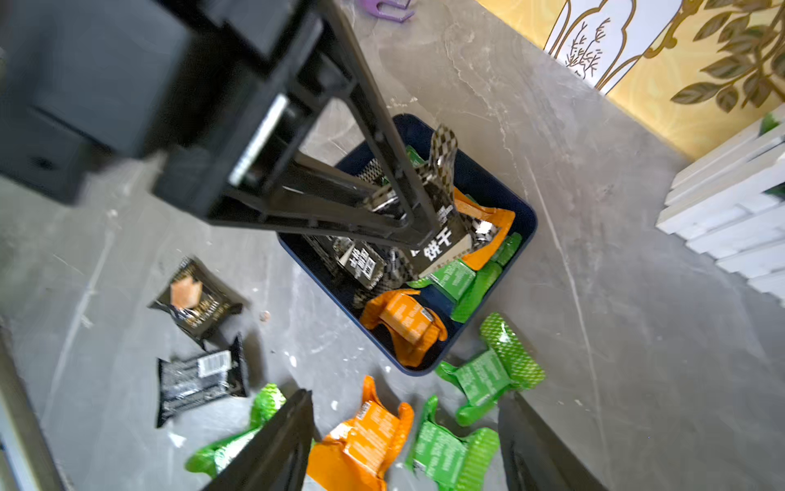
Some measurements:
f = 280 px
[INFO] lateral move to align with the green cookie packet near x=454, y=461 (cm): 4.5 right
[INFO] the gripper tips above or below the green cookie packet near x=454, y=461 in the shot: above
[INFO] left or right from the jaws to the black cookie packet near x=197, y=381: left
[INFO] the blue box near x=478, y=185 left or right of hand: right
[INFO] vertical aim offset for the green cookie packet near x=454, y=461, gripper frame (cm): 16.6 down
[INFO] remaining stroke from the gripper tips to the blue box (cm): 23.0
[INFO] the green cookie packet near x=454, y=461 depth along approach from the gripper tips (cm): 7.0
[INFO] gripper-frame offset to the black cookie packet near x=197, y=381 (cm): 17.7 left, 11.7 down, 10.1 forward
